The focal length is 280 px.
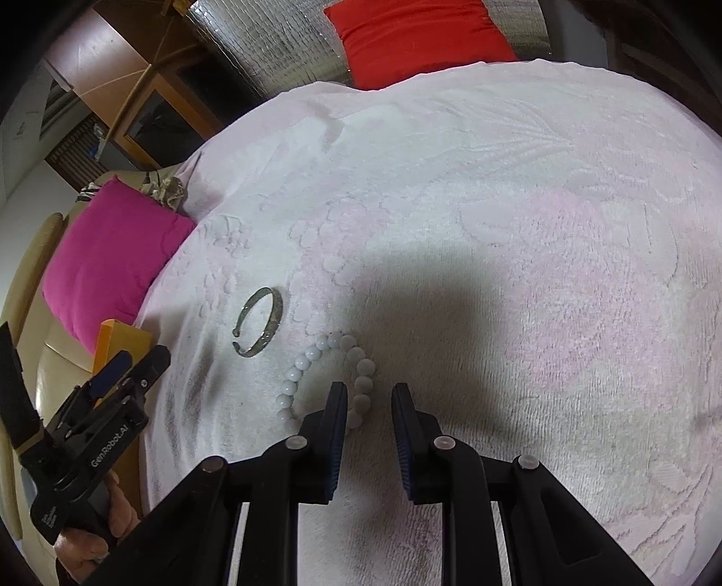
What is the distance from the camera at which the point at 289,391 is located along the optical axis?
16.1 centimetres

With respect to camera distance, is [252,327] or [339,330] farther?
[252,327]

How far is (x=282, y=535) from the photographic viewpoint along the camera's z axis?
0.136 feet

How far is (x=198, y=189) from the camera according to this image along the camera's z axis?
504 mm

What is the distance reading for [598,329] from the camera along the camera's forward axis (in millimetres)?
98

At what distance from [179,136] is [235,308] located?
36.08 inches

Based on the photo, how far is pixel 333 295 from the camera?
18.2 centimetres

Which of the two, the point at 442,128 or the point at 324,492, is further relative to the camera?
the point at 442,128

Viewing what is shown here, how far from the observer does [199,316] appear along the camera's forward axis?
0.264 metres

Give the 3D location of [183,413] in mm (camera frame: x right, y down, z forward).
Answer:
(-171, 90, 208)

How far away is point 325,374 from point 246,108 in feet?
3.412

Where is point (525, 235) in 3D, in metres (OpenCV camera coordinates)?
(0.091, -0.047, 0.134)

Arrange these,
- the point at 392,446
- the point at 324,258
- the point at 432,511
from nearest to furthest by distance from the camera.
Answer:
the point at 432,511 < the point at 392,446 < the point at 324,258

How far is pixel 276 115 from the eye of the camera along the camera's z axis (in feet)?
1.345

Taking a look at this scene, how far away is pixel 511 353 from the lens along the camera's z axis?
11.5 centimetres

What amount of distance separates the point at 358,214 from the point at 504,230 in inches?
4.32

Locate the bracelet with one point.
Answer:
(332, 379)

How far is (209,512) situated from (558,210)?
0.207 metres
